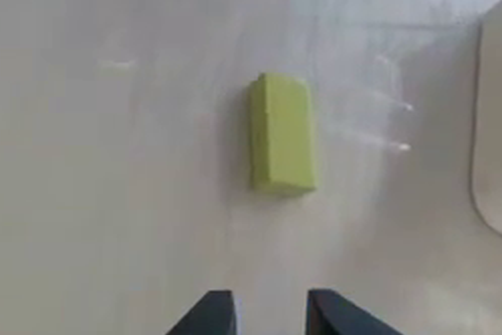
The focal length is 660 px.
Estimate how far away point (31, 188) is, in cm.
27.7
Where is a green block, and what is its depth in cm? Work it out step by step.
Position in the image: (281, 130)
Edges: (279, 72), (284, 193)
Span in pixels = sqrt((284 - 279)**2 + (193 - 72)**2) = 121 px
Real span ~ 6.5 cm
Depth = focal length * real span / span in pixels = 660 * 6.5 / 121 = 35.5 cm
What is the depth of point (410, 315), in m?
0.355
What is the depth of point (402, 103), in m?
0.402
